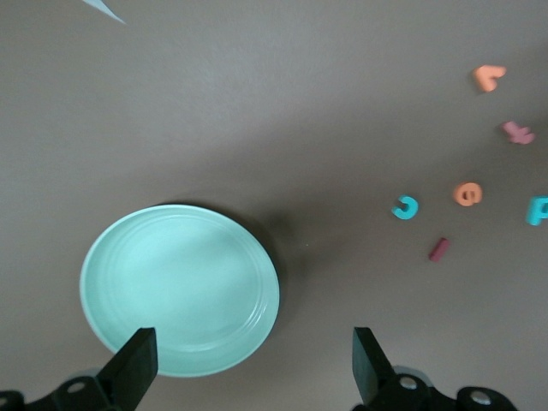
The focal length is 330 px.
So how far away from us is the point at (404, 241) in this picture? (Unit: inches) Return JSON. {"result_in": 14.1}
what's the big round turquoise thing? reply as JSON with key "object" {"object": "plate"}
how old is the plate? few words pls Can't tell from the photo.
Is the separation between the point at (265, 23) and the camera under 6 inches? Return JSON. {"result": false}
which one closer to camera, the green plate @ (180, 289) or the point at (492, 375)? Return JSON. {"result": "green plate @ (180, 289)"}
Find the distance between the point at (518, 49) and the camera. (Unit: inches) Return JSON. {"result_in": 12.3}
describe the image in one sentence A turquoise plate and several small colorful letter-shaped pieces lie on a plain grey surface, with black gripper fingers at the bottom edge.
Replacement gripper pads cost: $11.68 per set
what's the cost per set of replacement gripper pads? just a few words $11.68 per set
